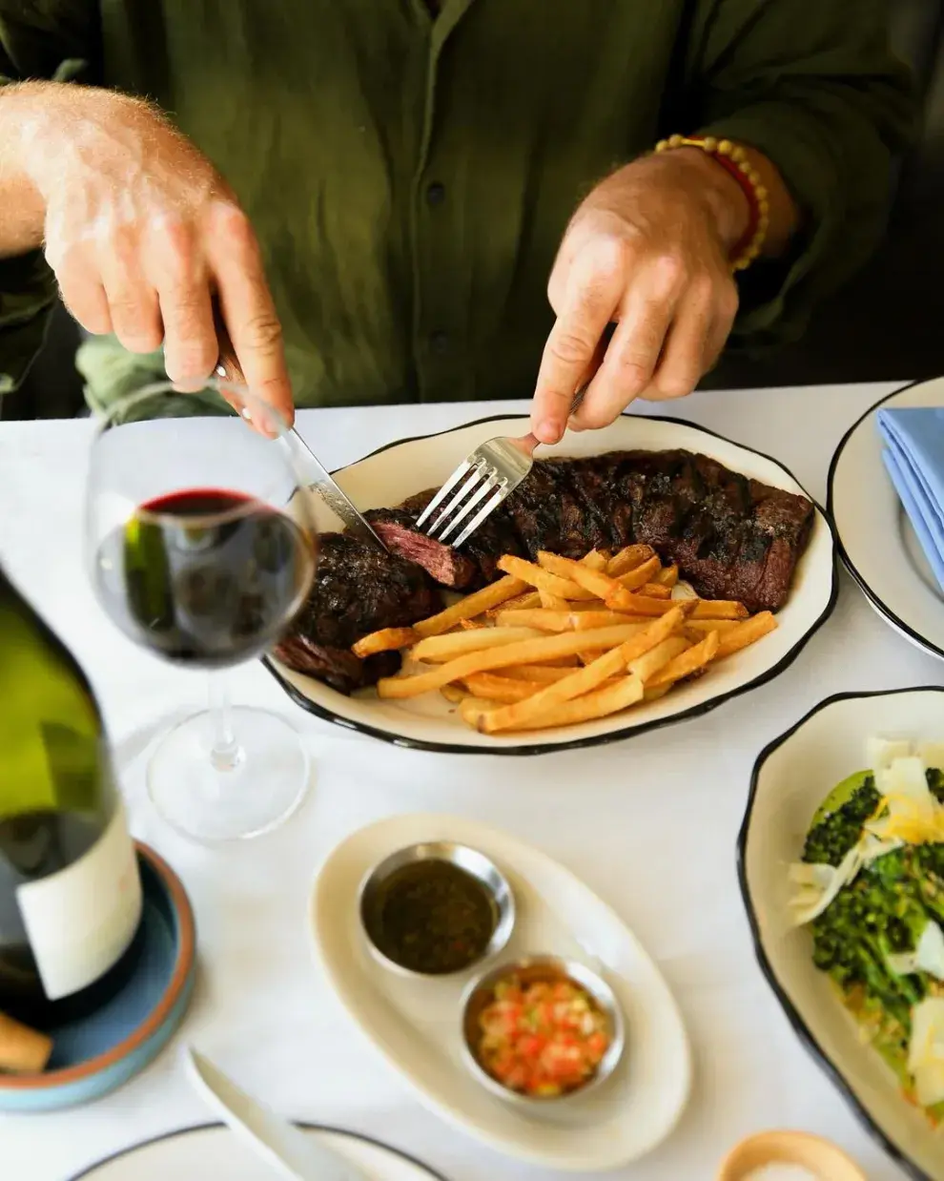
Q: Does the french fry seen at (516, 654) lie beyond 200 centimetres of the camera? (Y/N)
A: N.
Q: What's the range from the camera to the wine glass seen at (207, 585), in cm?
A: 66.3 centimetres.
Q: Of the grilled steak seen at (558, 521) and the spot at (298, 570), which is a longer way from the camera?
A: The grilled steak seen at (558, 521).
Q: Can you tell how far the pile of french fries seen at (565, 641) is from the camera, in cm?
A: 82.6 centimetres.
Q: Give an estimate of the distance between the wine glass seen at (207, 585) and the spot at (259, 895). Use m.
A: 0.161 metres.
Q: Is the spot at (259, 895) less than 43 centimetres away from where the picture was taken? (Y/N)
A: N.
